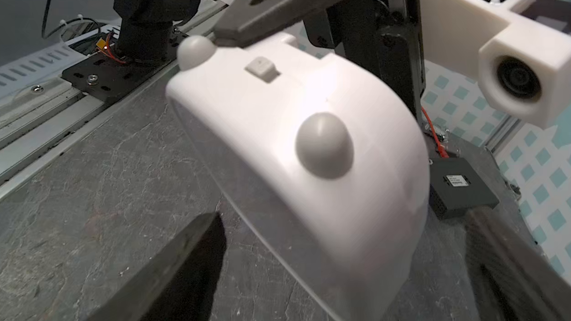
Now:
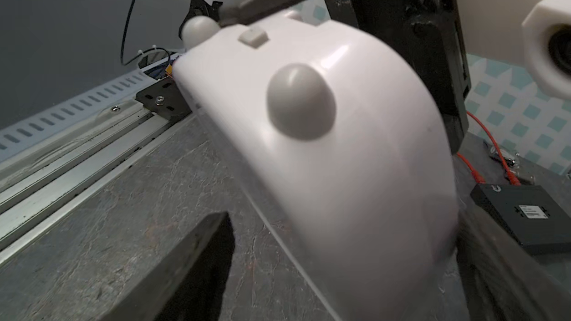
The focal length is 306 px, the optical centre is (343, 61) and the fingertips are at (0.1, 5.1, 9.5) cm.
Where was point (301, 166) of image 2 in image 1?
[327, 199]
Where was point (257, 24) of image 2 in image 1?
[256, 48]
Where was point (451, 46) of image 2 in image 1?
[414, 55]
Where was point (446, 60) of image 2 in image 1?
[410, 68]
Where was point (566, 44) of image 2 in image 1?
[510, 70]
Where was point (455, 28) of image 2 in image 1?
[418, 39]
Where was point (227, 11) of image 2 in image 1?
[224, 32]
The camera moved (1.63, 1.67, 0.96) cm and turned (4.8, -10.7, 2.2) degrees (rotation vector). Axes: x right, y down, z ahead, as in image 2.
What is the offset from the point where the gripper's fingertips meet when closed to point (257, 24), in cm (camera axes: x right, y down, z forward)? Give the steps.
In image 1: (256, 48)
Lens distortion: small
With the camera's turn undone = (256, 48) rotated by (-4.8, 10.7, -2.2) degrees = (315, 76)
Disparity in x = 315 - 257 = 58 px
Pixels from centre = 315 - 343 = -28 px
Depth = (focal length * move right - pixels from centre * move ahead) / disparity = (306 * 1.63 - (-28) * 0.96) / 58 = (498.78 - (-26.88)) / 58 = 525.66 / 58 = 9.1 cm
Right of the camera = (x - centre x) * depth / focal length = (257 - 343) * 9.1 / 306 = -2.6 cm
Down from the camera = (y - centre y) * depth / focal length = (24 - 61) * 9.1 / 306 = -1.1 cm
From the fingertips = (right, down, depth) - fingertips = (-2.6, -1.1, 9.1) - (0.1, 5.1, 9.5) = (-2.7, -6.2, -0.4) cm
Between the fingers? no
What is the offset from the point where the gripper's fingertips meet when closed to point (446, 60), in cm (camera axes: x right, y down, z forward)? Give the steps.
In image 1: (410, 68)
Lens distortion: small
With the camera's turn undone = (410, 68) rotated by (-4.8, 10.7, -2.2) degrees = (475, 91)
Disparity in y = 91 - 60 = 31 px
Pixels from centre = 91 - 61 = 30 px
Depth = (focal length * move down - pixels from centre * move ahead) / disparity = (306 * 1.67 - 30 * 0.96) / 31 = (511.02 - 28.8) / 31 = 482.22 / 31 = 15.6 cm
Right of the camera = (x - centre x) * depth / focal length = (446 - 343) * 15.6 / 306 = 5.3 cm
Down from the camera = (y - centre y) * depth / focal length = (60 - 61) * 15.6 / 306 = -0.1 cm
From the fingertips = (right, down, depth) - fingertips = (5.3, -0.1, 15.6) - (0.1, 5.1, 9.5) = (5.2, -5.2, 6.1) cm
Between the fingers? no
